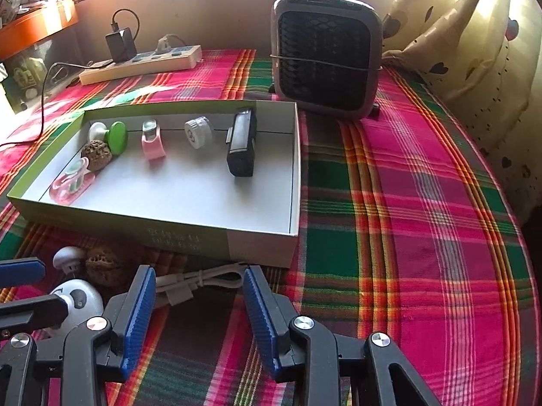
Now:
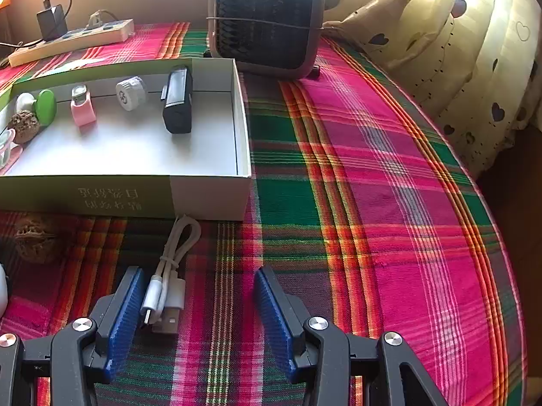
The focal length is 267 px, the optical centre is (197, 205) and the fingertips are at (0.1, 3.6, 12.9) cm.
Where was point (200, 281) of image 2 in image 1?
[243, 318]
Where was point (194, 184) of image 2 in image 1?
[248, 237]
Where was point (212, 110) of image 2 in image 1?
[273, 153]
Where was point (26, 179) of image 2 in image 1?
[100, 214]
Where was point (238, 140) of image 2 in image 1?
[294, 189]
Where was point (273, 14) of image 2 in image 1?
[333, 54]
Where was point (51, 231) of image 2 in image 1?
[119, 261]
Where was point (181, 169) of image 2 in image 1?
[239, 218]
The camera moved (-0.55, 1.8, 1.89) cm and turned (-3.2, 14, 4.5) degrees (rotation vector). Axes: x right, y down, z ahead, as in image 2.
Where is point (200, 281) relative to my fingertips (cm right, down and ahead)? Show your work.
Same point in image 1: (243, 318)
Lens distortion: too large to triangulate
Depth: about 12.7 cm
Right of the camera = (x - centre x) * depth / focal length = (200 - 197) * 12.7 / 267 = 0.1 cm
Down from the camera = (y - centre y) * depth / focal length = (281 - 205) * 12.7 / 267 = 3.6 cm
Offset = (right, down, depth) - fingertips = (0.1, 3.6, 12.7) - (0.1, 3.6, 12.9) = (0.0, 0.0, -0.2) cm
Would the fingertips close on that exact spot? yes
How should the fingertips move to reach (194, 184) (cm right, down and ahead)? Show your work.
Same point in image 1: (248, 237)
Lens distortion: small
With the camera's turn undone = (248, 237) rotated by (3.2, -14, -4.5) degrees = (184, 220)
Parallax in y = 220 - 184 = 36 px
Pixels from centre = 220 - 205 = 15 px
Depth = (focal length * move down - pixels from centre * move ahead) / parallax = (267 * 1.8 - 15 * 1.89) / 36 = (480.6 - 28.35) / 36 = 452.25 / 36 = 12.6 cm
Right of the camera = (x - centre x) * depth / focal length = (194 - 197) * 12.6 / 267 = -0.1 cm
Down from the camera = (y - centre y) * depth / focal length = (184 - 205) * 12.6 / 267 = -1.0 cm
Offset = (right, down, depth) - fingertips = (-0.1, -1.0, 12.6) - (0.1, 3.6, 12.9) = (-0.2, -4.6, -0.3) cm
Would the fingertips close on that exact spot? no
